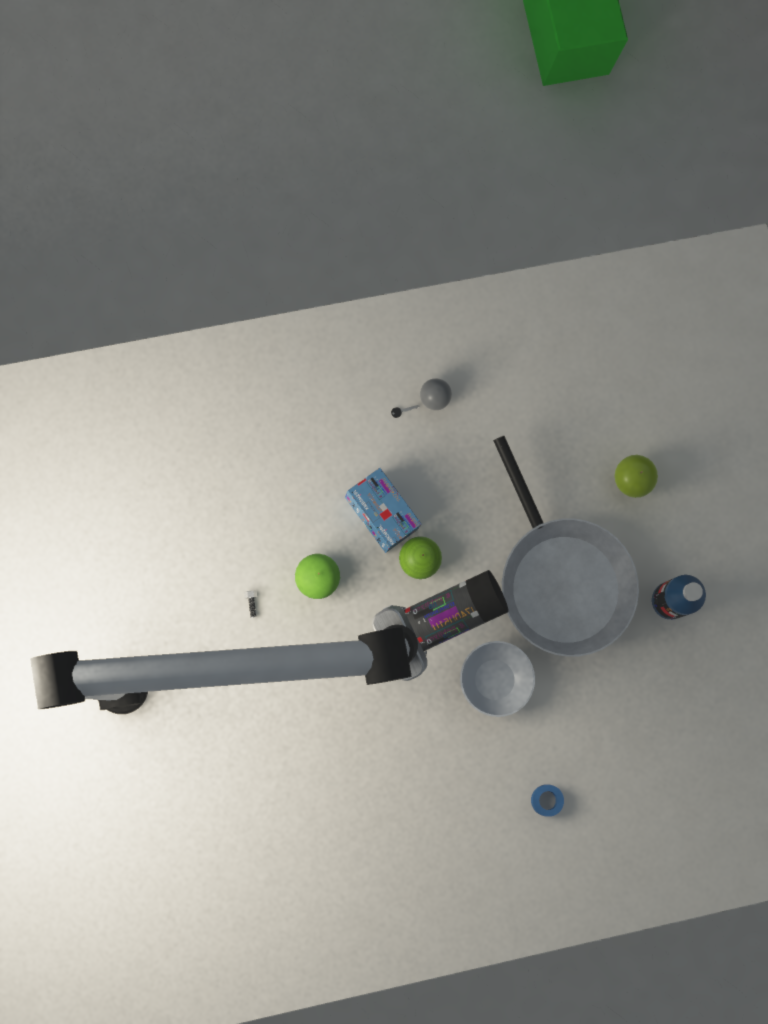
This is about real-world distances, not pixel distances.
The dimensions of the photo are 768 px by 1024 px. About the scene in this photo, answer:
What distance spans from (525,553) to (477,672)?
0.225m

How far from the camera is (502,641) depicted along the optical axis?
9.811ft

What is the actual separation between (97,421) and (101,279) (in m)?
0.861

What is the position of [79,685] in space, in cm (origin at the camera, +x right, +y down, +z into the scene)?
(-43.0, 24.5, 246.1)

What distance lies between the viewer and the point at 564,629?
303.5cm

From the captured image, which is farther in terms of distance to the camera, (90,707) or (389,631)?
(90,707)

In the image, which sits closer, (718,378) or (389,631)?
(389,631)

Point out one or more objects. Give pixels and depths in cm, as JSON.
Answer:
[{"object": "bowl", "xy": [497, 678], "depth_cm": 301.3}, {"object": "bottle", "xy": [678, 597], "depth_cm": 293.3}]

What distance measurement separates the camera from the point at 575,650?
300.4cm

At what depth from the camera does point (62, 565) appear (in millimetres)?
2982

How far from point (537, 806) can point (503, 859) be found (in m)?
0.107

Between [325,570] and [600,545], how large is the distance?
1.612 ft

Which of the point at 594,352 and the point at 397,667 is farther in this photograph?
the point at 594,352

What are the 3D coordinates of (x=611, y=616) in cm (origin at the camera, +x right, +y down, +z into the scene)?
(39.8, 18.3, 304.6)

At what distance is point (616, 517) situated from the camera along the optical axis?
3077 mm

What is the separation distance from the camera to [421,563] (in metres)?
2.968

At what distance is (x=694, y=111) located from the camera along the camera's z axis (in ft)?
13.045

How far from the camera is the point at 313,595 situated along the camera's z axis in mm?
2959
